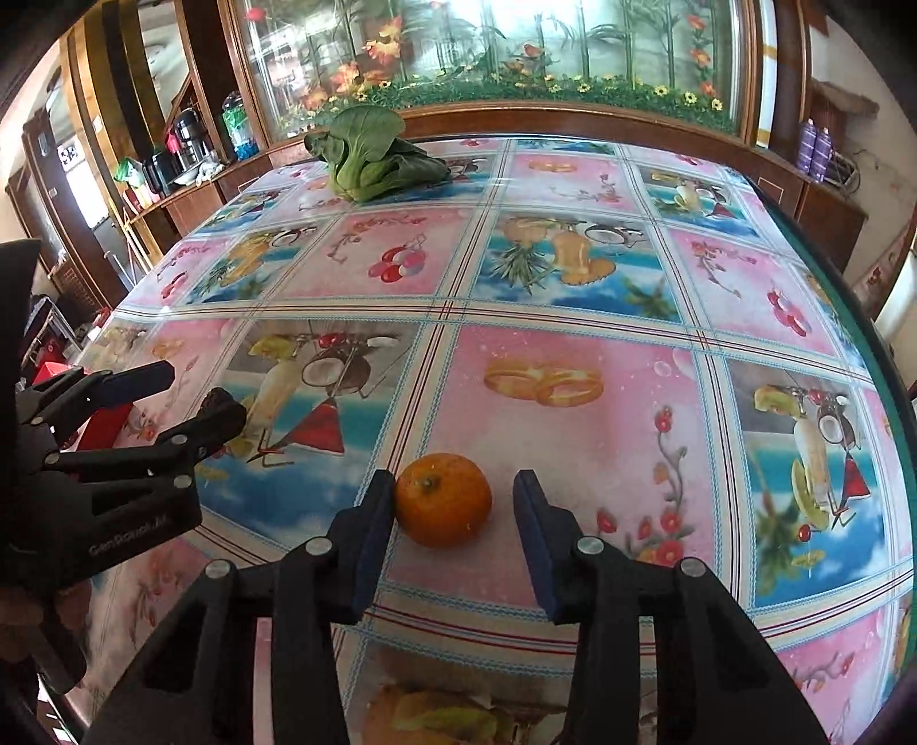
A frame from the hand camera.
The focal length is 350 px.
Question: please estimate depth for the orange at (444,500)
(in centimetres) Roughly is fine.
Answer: 10 centimetres.

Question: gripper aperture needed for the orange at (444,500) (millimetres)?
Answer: 30 millimetres.

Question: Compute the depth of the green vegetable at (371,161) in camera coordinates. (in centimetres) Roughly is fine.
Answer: 28 centimetres.

